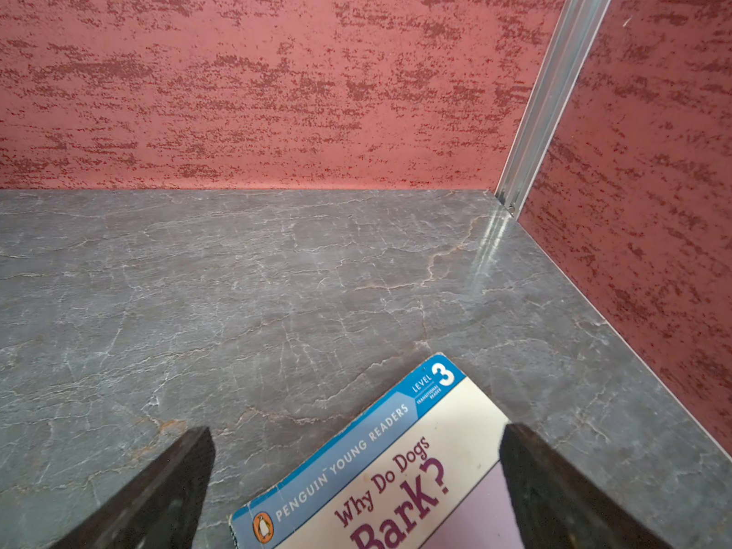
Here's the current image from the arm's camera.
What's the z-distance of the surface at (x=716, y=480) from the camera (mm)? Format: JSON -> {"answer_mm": 201}
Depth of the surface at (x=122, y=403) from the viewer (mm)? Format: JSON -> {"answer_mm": 194}
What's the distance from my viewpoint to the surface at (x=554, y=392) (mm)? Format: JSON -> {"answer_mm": 233}
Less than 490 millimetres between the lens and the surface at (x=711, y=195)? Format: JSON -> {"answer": true}
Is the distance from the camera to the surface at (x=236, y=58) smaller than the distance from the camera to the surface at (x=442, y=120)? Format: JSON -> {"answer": true}
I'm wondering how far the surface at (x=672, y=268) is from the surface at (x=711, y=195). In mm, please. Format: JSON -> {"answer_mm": 63}
